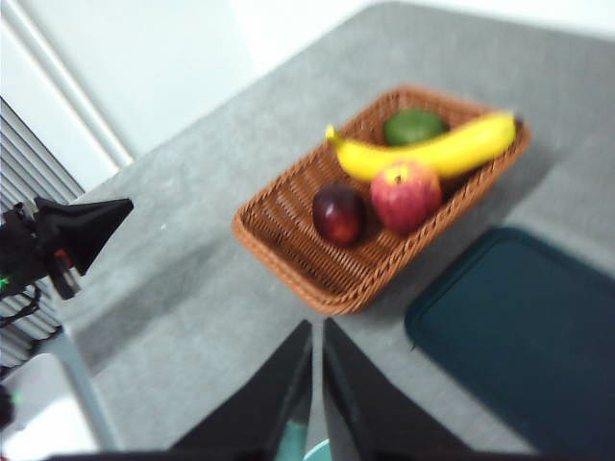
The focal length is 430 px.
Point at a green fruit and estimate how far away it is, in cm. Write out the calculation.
Position in the image: (413, 126)
Opposite edges: (384, 133), (440, 117)
Size in pixels = √((440 - 384)² + (133 - 117)²) = 58 px
Real size ≈ 6.6 cm
Depth = focal length × real size / size in pixels = 430 × 6.6 / 58 = 48.9 cm
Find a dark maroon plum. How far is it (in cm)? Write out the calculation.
Position in the image: (338, 214)
Opposite edges: (338, 184), (338, 245)
Size in pixels = 245 - 184 = 61 px
Real size ≈ 6.3 cm
Depth = focal length × real size / size in pixels = 430 × 6.3 / 61 = 44.4 cm
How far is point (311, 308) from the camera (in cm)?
44.6
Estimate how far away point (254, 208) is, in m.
0.483
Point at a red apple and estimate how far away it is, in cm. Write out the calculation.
Position in the image: (405, 195)
Opposite edges: (376, 214), (436, 174)
Size in pixels = √((436 - 376)² + (214 - 174)²) = 72 px
Real size ≈ 7.0 cm
Depth = focal length × real size / size in pixels = 430 × 7.0 / 72 = 41.8 cm
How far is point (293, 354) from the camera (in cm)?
9.8
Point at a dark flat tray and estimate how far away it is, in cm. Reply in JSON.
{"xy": [519, 336], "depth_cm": 36.9}
